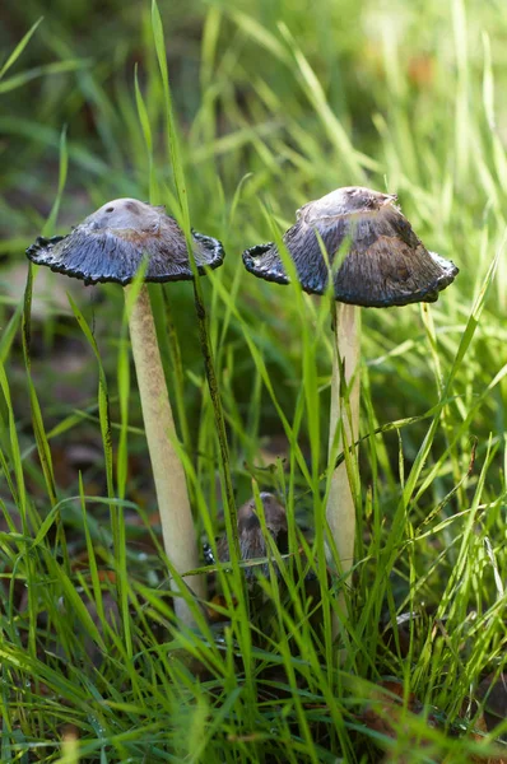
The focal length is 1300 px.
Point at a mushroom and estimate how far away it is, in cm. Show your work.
Location: (119, 264)
Opposite edges: (115, 199), (191, 623)
Size in the image = √((191 − 115)² + (623 − 199)²) = 431 px
Physical size ≈ 12.9 cm
Depth = focal length × physical size ÷ size in the image = 1300 × 12.9 ÷ 431 = 38.9 cm
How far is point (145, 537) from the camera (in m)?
0.524
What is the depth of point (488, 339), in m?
0.499
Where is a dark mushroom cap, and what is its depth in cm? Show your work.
Location: (356, 252)
Opposite edges: (246, 250), (457, 270)
Size in the image = √((457 − 246)² + (270 − 250)²) = 212 px
Physical size ≈ 6.0 cm
Depth = focal length × physical size ÷ size in the image = 1300 × 6.0 ÷ 212 = 36.8 cm
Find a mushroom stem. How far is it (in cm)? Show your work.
Location: (163, 452)
Opposite edges: (128, 287), (194, 623)
Size in the image = √((194 − 128)² + (623 − 287)²) = 342 px
Physical size ≈ 11.0 cm
Depth = focal length × physical size ÷ size in the image = 1300 × 11.0 ÷ 342 = 41.8 cm
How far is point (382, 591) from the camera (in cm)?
38.3
